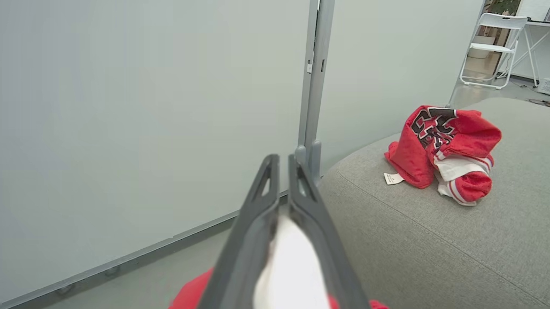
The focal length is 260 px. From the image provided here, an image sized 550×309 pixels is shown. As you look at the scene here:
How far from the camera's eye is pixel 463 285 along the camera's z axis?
1.160ft

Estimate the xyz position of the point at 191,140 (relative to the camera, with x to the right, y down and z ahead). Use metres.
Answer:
(-0.189, -0.033, 0.596)

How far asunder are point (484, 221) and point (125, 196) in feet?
2.167

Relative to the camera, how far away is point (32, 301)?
57.9 cm

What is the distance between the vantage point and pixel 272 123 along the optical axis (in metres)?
0.717

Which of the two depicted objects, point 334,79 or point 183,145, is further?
point 334,79

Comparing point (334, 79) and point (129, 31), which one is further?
point (334, 79)

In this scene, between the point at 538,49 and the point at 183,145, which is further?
the point at 538,49

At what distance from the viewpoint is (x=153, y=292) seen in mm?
623

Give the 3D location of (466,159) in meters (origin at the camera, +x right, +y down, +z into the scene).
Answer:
(0.311, 0.009, 0.415)

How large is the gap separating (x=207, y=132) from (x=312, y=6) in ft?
1.324

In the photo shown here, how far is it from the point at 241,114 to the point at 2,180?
46.1 cm

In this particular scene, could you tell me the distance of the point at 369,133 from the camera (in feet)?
3.340

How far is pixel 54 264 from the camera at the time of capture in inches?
20.93

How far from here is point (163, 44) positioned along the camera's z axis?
47.7 cm

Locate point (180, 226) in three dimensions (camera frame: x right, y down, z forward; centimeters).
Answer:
(-24.3, 18.6, 68.3)

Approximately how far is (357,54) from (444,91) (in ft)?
2.406

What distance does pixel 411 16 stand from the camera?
86.6 cm

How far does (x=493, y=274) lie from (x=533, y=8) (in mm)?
4316

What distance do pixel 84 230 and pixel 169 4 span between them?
48.4 centimetres

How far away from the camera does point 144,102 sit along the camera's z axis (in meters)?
0.503

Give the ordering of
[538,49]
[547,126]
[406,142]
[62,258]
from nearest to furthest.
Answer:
[406,142], [62,258], [547,126], [538,49]

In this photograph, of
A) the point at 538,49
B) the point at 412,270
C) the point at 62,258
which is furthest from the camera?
the point at 538,49
